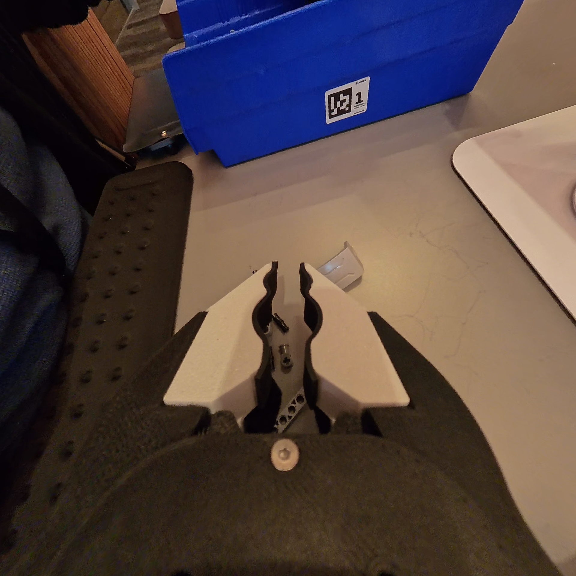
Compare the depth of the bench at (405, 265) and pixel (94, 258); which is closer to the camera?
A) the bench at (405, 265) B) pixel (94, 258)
A) the bench at (405, 265)
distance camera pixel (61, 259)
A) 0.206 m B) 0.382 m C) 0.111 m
A) 0.206 m
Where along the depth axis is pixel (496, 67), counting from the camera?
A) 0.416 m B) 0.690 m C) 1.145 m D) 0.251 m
D) 0.251 m
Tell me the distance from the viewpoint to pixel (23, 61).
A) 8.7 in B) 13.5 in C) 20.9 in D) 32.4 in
A) 8.7 in
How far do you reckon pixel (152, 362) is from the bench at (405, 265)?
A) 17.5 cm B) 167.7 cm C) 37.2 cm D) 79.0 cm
A) 17.5 cm
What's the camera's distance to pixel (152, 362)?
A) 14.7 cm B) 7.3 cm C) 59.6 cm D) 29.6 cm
B) 7.3 cm
